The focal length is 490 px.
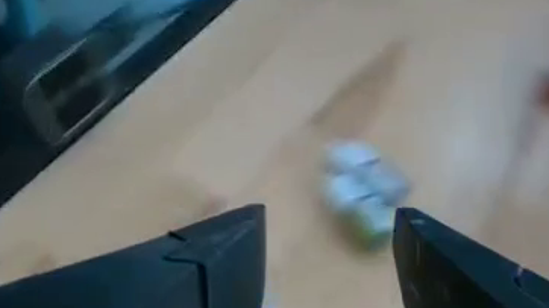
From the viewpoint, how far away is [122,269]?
0.204ft

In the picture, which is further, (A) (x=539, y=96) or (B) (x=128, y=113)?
(A) (x=539, y=96)

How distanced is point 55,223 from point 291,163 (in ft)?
0.414

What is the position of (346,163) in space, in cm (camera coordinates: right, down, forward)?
(3.8, 0.5, 26.1)

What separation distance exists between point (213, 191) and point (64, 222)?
0.075 m

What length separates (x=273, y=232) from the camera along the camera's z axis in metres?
0.251

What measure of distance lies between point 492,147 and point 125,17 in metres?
0.234

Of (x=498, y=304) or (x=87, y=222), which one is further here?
(x=87, y=222)

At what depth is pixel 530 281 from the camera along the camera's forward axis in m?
0.070

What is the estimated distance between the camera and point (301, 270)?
0.239 m

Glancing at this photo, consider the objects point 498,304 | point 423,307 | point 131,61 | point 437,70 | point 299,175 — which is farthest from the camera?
point 437,70

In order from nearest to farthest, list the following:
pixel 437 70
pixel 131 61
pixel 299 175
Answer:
pixel 299 175, pixel 131 61, pixel 437 70

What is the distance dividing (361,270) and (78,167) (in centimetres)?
15.9

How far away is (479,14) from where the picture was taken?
1.216 feet

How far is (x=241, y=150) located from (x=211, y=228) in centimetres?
19.1

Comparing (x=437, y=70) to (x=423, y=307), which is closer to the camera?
(x=423, y=307)

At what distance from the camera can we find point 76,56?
25.1 cm

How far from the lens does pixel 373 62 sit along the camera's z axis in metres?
0.331

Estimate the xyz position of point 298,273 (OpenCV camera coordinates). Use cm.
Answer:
(1.2, 5.8, 23.8)

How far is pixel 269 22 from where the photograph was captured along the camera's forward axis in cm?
35.1

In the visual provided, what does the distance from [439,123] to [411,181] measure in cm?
5.0

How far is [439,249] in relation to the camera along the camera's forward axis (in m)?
0.081

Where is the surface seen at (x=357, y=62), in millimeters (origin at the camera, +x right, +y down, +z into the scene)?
(56, -62, 330)
